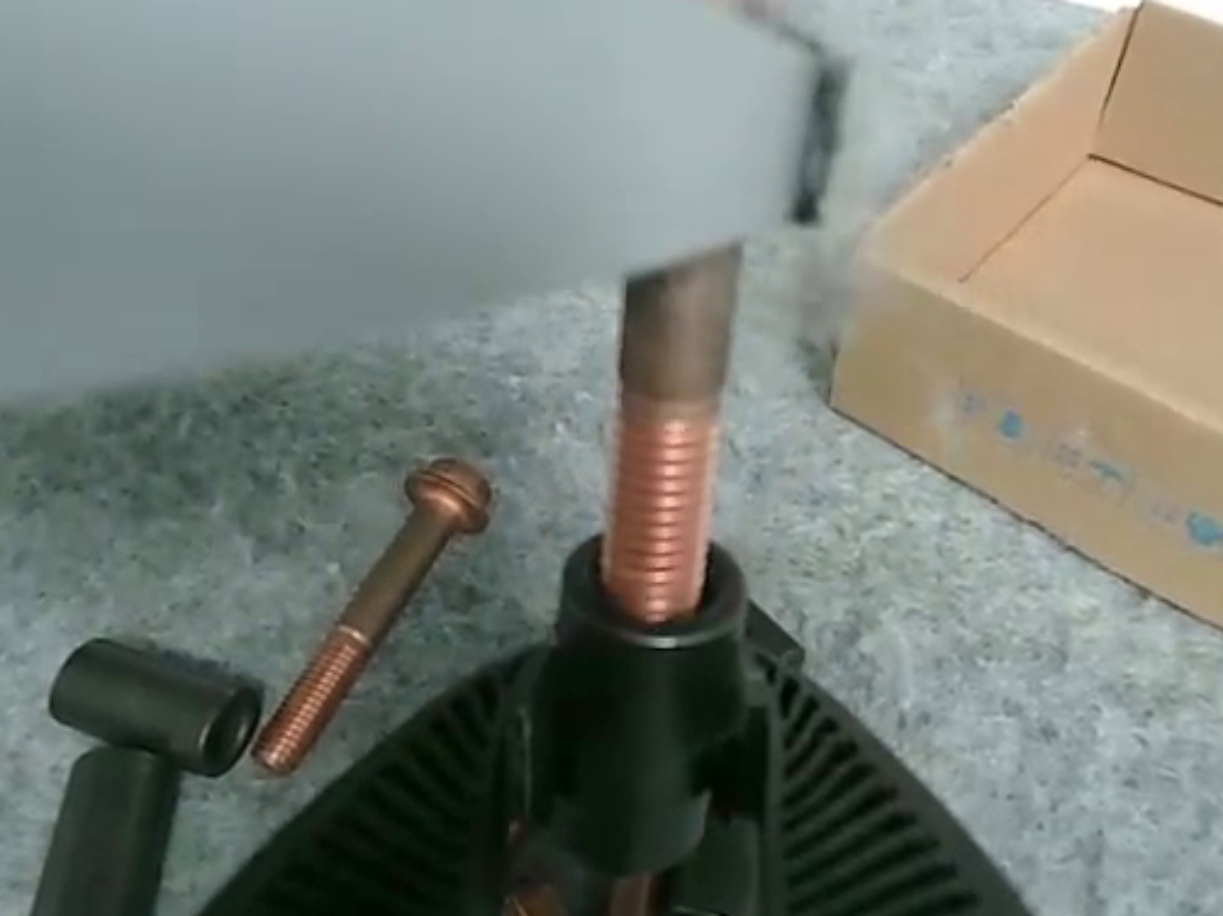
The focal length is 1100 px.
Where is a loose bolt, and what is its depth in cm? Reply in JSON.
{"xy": [376, 615], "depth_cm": 22.9}
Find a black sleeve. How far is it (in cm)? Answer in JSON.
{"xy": [646, 697], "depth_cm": 10.6}
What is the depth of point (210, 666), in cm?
22.9
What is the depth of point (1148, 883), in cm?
20.3
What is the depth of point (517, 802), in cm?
11.2
